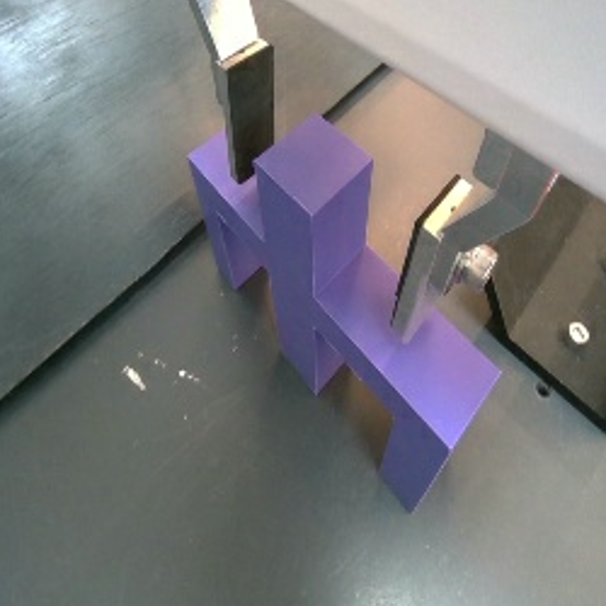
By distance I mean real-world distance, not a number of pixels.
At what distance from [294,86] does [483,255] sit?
210mm

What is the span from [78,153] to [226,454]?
0.512 ft

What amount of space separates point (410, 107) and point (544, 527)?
0.783 ft

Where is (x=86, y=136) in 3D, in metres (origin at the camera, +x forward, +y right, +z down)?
(0.220, -0.128, -0.073)

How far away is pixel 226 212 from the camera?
7.17 inches

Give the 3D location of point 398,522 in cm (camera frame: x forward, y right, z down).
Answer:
(17.5, 4.4, 7.6)

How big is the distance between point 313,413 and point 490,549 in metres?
0.09

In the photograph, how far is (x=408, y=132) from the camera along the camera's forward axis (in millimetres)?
295

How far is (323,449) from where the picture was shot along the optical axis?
0.19 meters

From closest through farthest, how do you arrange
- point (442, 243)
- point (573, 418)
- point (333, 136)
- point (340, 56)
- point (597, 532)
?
point (442, 243)
point (333, 136)
point (597, 532)
point (573, 418)
point (340, 56)

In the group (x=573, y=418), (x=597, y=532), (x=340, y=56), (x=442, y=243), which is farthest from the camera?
(x=340, y=56)

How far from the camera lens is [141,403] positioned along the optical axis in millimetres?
206

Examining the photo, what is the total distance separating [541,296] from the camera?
0.22 metres

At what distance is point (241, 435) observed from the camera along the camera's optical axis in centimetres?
19.6

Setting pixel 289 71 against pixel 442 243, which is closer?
pixel 442 243

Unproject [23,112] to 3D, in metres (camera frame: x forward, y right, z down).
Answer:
(0.206, -0.155, -0.079)

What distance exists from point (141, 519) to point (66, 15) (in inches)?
8.44

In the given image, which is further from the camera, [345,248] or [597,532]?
[597,532]

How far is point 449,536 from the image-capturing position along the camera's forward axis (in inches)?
6.74

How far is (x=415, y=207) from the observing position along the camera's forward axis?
260mm

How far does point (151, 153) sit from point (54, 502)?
0.16 metres

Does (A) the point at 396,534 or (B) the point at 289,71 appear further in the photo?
(B) the point at 289,71

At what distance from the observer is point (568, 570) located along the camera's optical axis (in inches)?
6.43
